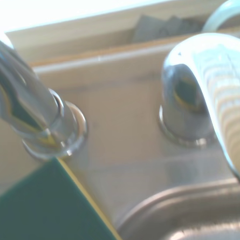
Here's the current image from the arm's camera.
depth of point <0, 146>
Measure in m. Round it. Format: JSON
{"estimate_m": 0.24}
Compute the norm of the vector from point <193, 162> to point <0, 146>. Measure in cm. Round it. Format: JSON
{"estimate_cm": 14}
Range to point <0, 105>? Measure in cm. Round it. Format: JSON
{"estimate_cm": 16}
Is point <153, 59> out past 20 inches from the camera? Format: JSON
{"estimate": false}
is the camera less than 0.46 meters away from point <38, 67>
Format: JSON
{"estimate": true}
